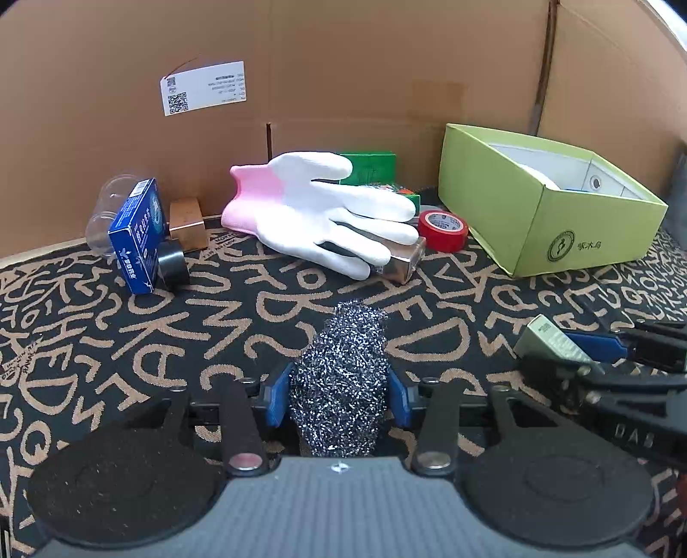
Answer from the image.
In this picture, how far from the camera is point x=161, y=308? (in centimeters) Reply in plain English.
20 cm from the camera.
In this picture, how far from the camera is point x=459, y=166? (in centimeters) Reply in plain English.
30 cm from the camera.
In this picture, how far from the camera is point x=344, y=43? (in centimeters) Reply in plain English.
23 cm from the camera.
